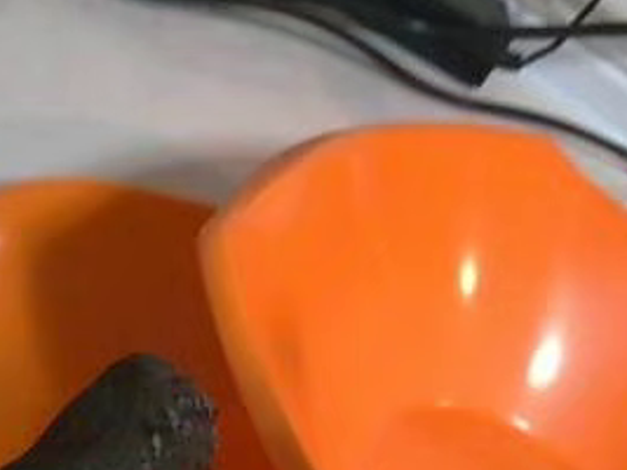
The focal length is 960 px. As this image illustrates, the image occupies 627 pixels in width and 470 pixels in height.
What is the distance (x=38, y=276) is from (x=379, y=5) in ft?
0.948

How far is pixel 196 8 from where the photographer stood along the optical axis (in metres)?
0.397

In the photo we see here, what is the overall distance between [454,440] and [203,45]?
0.196 meters

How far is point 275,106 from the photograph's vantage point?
369 mm

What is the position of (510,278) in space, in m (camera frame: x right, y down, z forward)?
(0.055, 0.013, 0.261)

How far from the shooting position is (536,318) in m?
0.265

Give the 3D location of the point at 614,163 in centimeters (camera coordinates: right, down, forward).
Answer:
(16.1, -3.8, 50.2)

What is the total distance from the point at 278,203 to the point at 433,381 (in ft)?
0.285

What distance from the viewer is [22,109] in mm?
291

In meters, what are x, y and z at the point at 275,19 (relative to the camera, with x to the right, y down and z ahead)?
(-0.015, -0.091, 0.425)

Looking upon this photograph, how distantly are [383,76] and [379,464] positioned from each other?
0.248 m

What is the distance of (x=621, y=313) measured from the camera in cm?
26.8

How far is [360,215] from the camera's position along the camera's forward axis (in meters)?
0.222

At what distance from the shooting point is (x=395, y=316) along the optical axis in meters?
0.239

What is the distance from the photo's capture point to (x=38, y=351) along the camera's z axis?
0.198m

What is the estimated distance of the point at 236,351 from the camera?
0.476 ft
